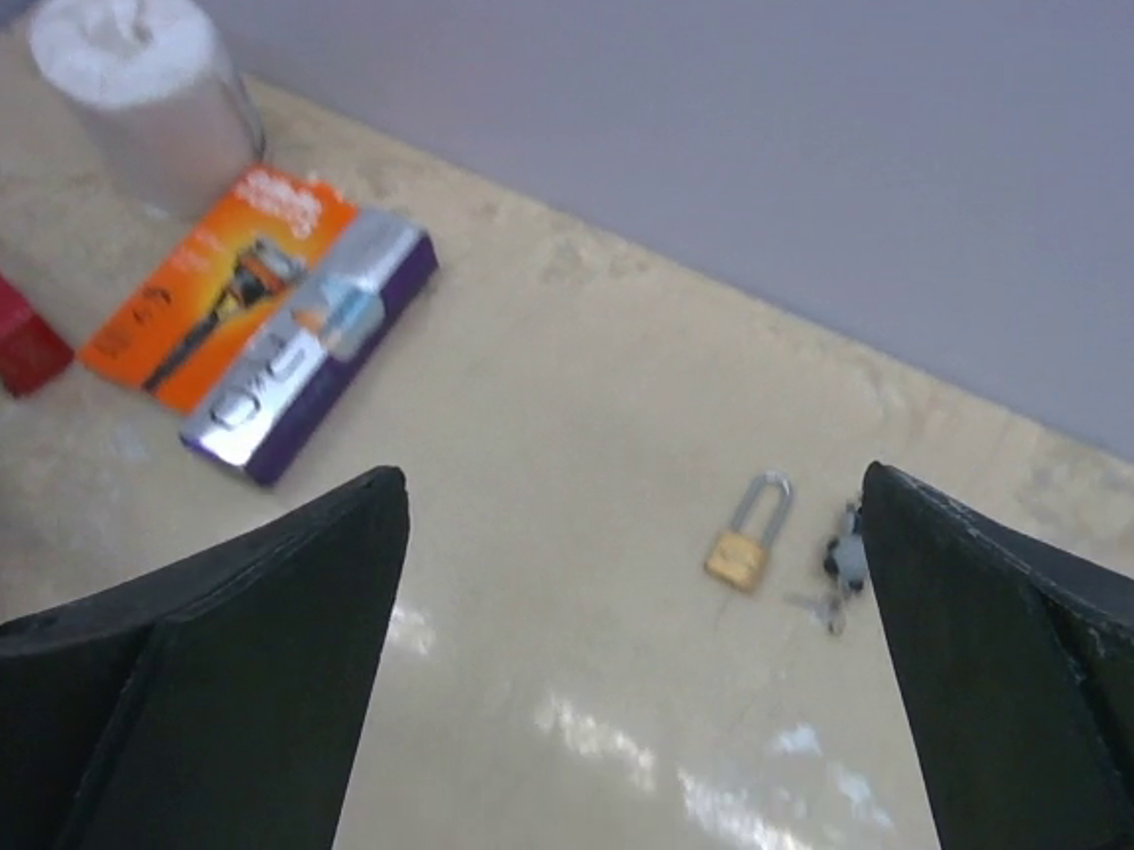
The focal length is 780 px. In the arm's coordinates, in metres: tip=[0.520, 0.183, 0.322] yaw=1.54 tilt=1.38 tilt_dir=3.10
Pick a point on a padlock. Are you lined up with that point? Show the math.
Padlock: pixel (736, 559)
Spot straight below the gripper: (613, 696)
Error right in the picture ≈ 0.071 m
Error up in the picture ≈ 0.076 m
Picture right, in the arm's axes = (cos(yaw), sin(yaw)) = (cos(1.54), sin(1.54)) = (0.031, 1.000)
Picture up, in the arm's axes = (-sin(yaw), cos(yaw)) = (-1.000, 0.031)
Move = error right × picture right + error up × picture up = 0.071 × (0.031, 1.000) + 0.076 × (-1.000, 0.031) = (-0.074, 0.073) m
Target = tip + move = (0.520, 0.183) + (-0.074, 0.073) = (0.446, 0.256) m
Length of the move = √((-0.074)² + 0.073²) = 0.104 m
Lined up (within 0.02 m)? 0.104 ≥ 0.02, so no
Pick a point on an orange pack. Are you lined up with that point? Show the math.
Orange pack: pixel (172, 342)
Spot straight below the gripper: (613, 696)
Error right in the picture ≈ -0.278 m
Error up in the picture ≈ 0.200 m
Picture right, in the arm's axes = (cos(yaw), sin(yaw)) = (cos(1.54), sin(1.54)) = (0.031, 1.000)
Picture up, in the arm's axes = (-sin(yaw), cos(yaw)) = (-1.000, 0.031)
Move = error right × picture right + error up × picture up = -0.278 × (0.031, 1.000) + 0.200 × (-1.000, 0.031) = (-0.209, -0.272) m
Target = tip + move = (0.520, 0.183) + (-0.209, -0.272) = (0.311, -0.089) m
Length of the move = √((-0.209)² + (-0.272)²) = 0.343 m
Lined up (within 0.02 m)? 0.343 ≥ 0.02, so no
